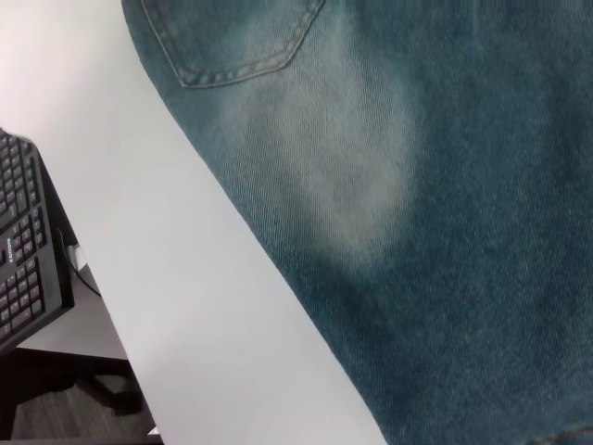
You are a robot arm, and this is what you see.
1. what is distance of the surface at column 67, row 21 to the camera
42.9 cm from the camera.
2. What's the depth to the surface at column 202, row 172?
It's roughly 31.2 cm from the lens.
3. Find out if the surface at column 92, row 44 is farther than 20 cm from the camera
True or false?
true
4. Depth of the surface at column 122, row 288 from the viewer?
31.7 cm, roughly.
